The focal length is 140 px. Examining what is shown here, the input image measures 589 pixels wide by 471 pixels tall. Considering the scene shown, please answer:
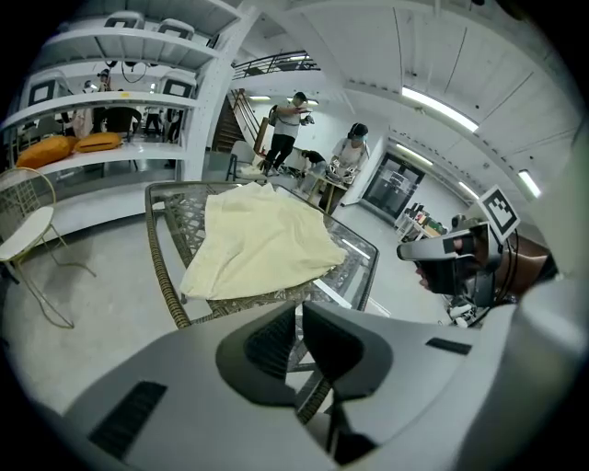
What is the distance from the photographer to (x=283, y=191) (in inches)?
28.22

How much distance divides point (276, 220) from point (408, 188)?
250.05 inches

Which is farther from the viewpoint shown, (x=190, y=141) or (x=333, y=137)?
(x=333, y=137)

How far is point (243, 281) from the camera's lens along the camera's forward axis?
0.675 ft

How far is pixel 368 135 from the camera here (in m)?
3.164

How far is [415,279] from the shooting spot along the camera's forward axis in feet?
6.656

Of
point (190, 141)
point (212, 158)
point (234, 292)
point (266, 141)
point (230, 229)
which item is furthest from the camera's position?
point (266, 141)

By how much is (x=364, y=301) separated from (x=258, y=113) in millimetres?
6215

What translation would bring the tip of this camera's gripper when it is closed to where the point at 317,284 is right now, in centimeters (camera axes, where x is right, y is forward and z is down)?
(3.4, 17.3, 5.5)

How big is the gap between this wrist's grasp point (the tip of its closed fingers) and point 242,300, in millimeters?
134

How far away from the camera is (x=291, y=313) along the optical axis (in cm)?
9.3

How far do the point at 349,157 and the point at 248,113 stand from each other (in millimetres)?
4528

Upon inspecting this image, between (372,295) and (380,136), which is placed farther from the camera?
(380,136)

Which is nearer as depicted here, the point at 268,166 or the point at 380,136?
the point at 268,166

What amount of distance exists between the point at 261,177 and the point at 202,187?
1.368m

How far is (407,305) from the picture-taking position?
135.6 cm

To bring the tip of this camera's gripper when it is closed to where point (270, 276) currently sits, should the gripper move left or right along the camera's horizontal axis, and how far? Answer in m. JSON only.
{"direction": "left", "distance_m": 0.055}

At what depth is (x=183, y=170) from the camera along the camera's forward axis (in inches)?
43.56

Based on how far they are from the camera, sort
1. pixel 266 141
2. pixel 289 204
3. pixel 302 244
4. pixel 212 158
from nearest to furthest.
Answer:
pixel 302 244 → pixel 289 204 → pixel 212 158 → pixel 266 141

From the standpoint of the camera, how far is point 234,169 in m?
1.398

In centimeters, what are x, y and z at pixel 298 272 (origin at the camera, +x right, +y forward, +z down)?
(0.3, 26.2, 7.5)

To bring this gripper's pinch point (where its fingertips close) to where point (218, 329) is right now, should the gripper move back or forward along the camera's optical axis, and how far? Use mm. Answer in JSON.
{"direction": "back", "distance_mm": 51}

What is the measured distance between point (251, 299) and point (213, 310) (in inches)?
2.34

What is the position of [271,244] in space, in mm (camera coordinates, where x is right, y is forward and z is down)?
(-56, 307, 24)

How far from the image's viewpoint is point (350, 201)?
14.942 ft

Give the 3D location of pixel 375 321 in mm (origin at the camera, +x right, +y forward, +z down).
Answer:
(44, 64, 49)

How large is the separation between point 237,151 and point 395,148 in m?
5.233
